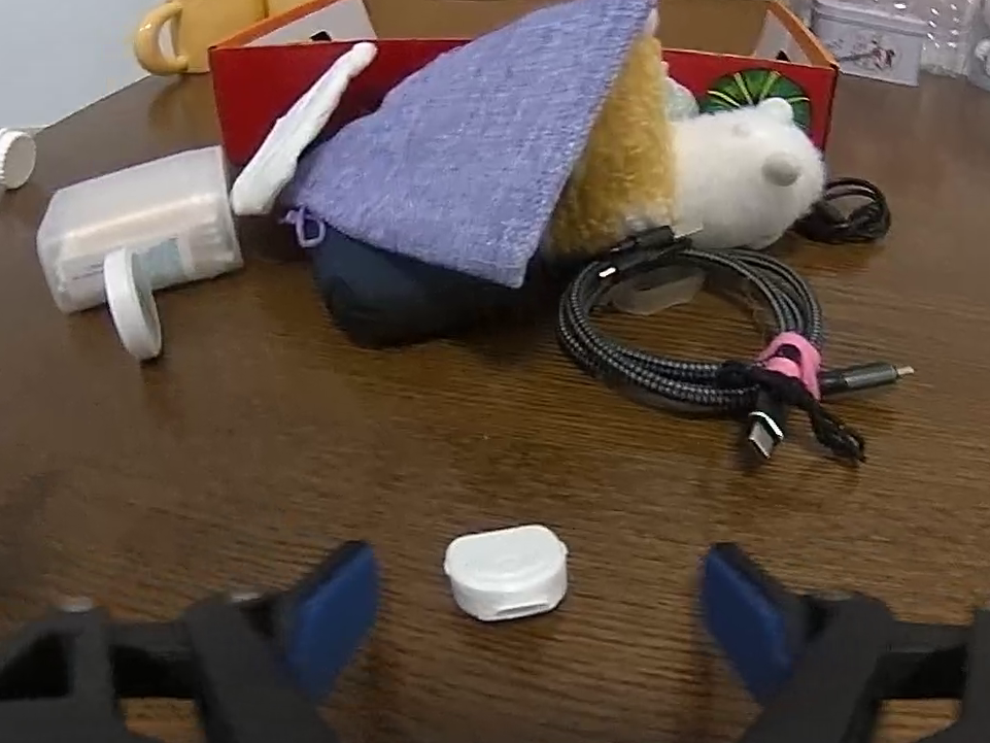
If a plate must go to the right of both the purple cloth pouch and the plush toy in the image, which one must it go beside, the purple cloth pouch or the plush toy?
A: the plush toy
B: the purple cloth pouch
A: the plush toy
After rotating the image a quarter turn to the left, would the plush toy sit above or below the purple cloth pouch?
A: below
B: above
B: above
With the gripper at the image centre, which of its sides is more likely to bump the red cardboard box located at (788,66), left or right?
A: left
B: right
B: right
